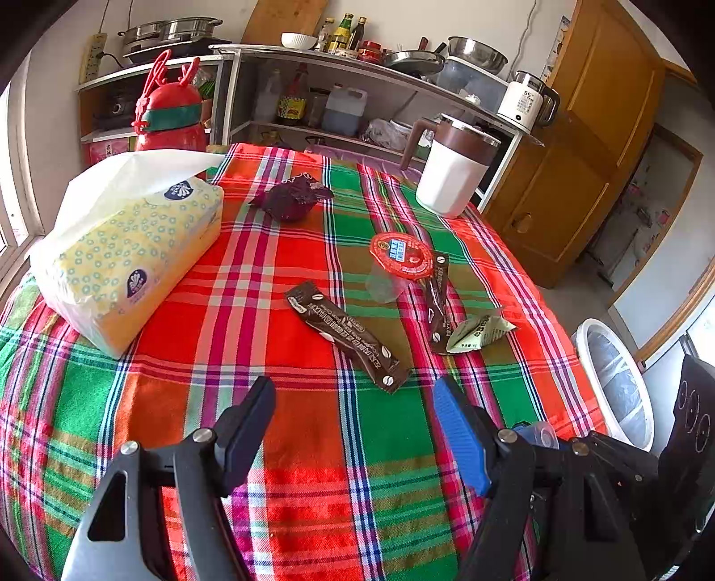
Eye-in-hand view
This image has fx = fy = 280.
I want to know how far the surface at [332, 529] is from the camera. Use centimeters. Looks like 9.9 centimeters.
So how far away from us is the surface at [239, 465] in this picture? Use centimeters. Estimated at 6.8 centimeters.
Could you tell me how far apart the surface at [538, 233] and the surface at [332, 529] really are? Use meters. Approximately 1.548 meters.
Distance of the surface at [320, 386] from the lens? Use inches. 5.9 inches from the camera.
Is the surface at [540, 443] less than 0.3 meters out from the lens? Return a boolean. True
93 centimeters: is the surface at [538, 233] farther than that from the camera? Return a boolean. True
